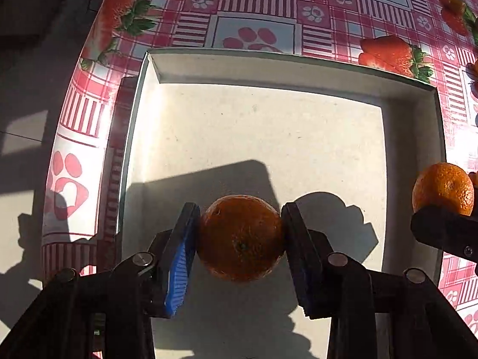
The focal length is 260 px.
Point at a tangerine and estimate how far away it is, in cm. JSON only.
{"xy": [241, 236], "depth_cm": 9.6}
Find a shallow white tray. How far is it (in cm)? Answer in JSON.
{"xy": [339, 140], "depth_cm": 18.2}
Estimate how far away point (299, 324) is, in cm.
15.1
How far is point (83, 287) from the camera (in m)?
0.063
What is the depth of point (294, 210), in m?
0.109
